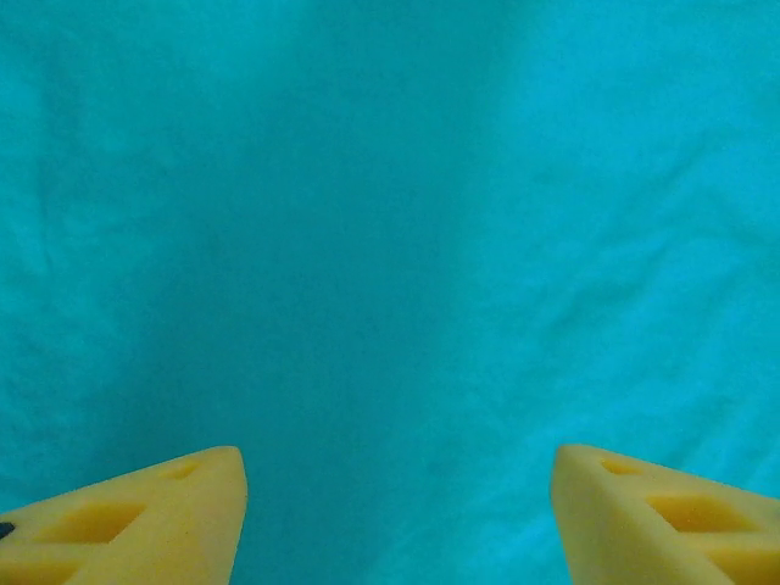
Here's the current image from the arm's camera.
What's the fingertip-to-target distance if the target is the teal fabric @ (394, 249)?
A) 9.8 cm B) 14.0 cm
A
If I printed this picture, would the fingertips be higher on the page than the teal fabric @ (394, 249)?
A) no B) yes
A
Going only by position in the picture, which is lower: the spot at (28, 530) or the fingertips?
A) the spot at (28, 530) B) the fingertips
A
